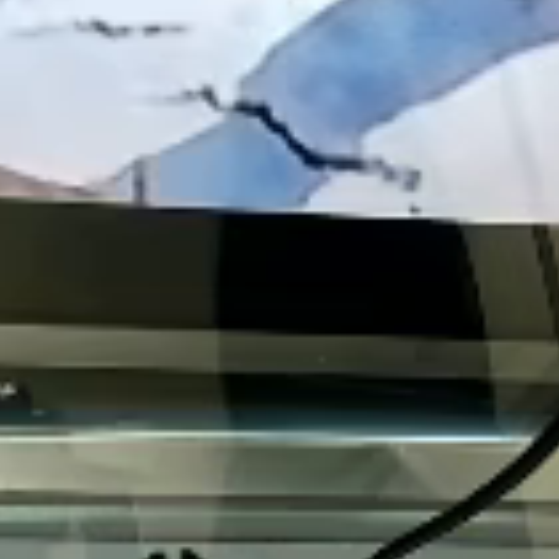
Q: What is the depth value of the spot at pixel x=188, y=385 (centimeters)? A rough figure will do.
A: 48 cm.
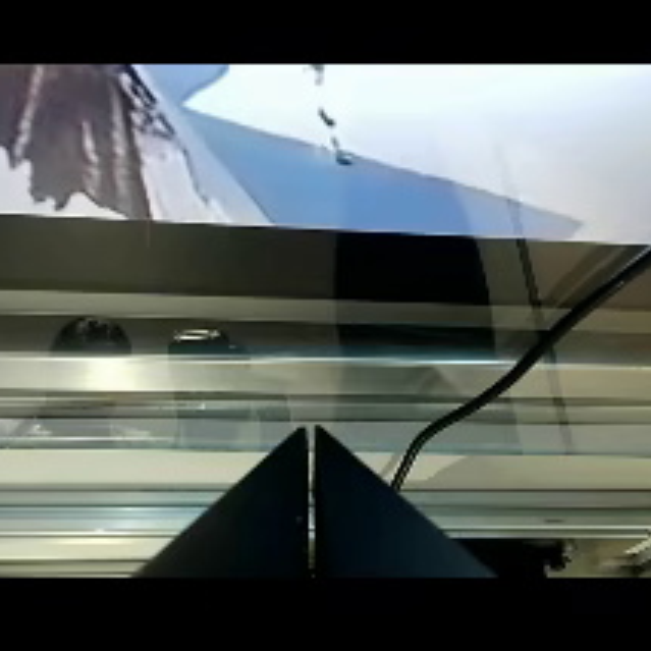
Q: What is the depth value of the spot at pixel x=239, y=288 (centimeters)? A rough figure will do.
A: 40 cm.
